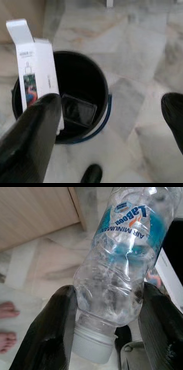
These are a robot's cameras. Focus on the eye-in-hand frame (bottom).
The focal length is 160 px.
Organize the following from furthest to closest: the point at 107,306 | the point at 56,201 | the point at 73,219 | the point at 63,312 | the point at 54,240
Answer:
the point at 54,240, the point at 73,219, the point at 56,201, the point at 107,306, the point at 63,312

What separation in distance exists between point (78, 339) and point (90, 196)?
855 mm

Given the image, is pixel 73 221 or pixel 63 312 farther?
pixel 73 221

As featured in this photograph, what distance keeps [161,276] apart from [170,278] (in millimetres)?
27

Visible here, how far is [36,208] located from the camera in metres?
0.522

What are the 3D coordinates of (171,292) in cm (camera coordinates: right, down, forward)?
(20.3, 3.4, 38.9)

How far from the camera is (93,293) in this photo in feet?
0.304

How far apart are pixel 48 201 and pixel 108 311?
20.63 inches

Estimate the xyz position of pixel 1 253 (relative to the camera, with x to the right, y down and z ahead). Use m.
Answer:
(-0.480, -0.135, 0.826)

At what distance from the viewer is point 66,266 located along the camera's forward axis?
0.748 meters

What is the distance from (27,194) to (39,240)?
0.354m

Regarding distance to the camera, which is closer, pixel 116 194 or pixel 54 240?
pixel 116 194

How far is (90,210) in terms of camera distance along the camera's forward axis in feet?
2.603

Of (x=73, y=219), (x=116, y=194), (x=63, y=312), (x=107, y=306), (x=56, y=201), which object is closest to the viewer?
(x=63, y=312)

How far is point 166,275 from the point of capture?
0.397m

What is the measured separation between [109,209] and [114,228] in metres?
0.020

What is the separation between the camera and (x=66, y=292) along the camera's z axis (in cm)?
8.5

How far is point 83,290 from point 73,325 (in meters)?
0.021

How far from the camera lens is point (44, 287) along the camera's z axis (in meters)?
0.737

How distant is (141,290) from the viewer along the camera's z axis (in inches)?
3.56

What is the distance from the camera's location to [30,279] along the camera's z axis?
761 mm

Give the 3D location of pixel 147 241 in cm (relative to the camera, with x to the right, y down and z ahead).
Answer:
(3.5, -2.3, 9.6)

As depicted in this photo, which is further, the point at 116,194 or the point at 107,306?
the point at 116,194
